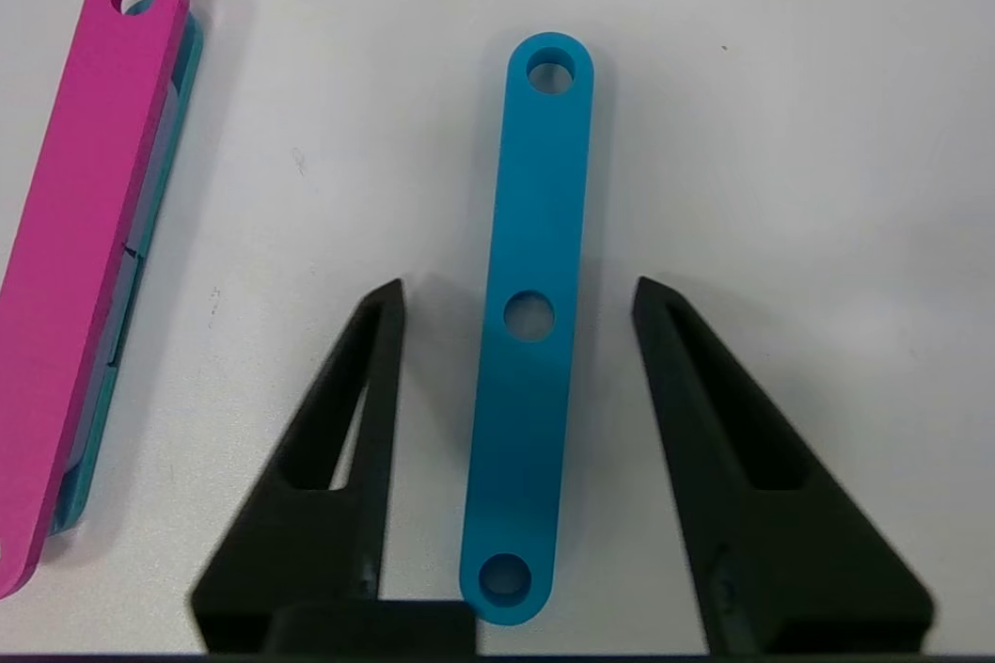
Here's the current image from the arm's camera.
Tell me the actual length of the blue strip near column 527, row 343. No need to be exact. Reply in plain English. About 111 mm, I think.
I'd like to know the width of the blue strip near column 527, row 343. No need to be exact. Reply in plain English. My estimate is 17 mm.
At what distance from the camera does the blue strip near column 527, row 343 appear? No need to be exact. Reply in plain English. Close to 113 mm.
